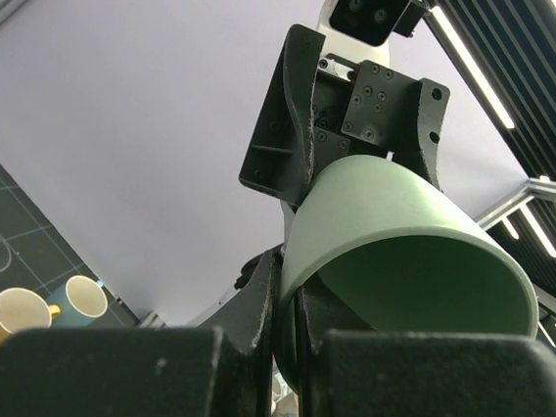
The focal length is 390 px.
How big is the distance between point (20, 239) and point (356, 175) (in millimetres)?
817

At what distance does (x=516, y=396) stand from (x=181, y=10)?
3.106 feet

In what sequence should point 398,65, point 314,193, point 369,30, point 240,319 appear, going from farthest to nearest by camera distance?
point 398,65
point 369,30
point 314,193
point 240,319

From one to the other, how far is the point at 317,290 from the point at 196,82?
33.21 inches

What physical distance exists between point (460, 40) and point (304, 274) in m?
3.438

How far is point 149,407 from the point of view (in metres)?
0.030

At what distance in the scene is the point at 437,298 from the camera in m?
0.153

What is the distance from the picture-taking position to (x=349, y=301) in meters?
0.167

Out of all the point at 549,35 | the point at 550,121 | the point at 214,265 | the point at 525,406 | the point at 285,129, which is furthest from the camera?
the point at 550,121

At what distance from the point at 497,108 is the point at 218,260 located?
123.07 inches

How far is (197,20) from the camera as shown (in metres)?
0.836

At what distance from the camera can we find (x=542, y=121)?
2.723m

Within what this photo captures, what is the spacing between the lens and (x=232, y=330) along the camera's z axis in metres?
0.074

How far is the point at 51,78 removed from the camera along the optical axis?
87.6 centimetres

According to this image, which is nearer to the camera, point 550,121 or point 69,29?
point 69,29

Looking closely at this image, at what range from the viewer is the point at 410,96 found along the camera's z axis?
9.97 inches

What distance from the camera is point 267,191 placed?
0.722ft

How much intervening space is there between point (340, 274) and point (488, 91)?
353.5cm

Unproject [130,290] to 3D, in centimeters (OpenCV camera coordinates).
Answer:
(-36.8, 20.4, 97.3)

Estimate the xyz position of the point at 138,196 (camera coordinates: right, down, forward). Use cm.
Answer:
(-33.0, -2.9, 92.2)

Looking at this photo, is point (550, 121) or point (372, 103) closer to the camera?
point (372, 103)

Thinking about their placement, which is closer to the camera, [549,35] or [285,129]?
[285,129]

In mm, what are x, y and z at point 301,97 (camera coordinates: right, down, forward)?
(13, -60, 208)
